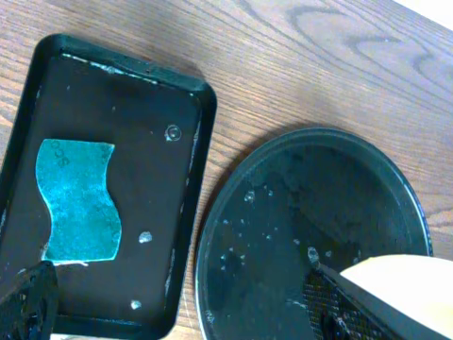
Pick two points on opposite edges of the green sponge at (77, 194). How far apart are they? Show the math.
True size ≈ 11.4 cm
Edge pixels: (73, 141), (84, 261)
Size in pixels = √((84 − 73)² + (261 − 141)²) = 121 px
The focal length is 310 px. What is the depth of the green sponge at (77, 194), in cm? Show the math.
Depth = focal length × true size / size in pixels = 310 × 11.4 / 121 = 29.2 cm
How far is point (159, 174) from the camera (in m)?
0.345
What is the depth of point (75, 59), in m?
0.322
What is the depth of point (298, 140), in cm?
39.3
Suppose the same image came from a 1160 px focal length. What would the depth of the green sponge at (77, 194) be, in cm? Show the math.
Depth = focal length × true size / size in pixels = 1160 × 11.4 / 121 = 109.3 cm
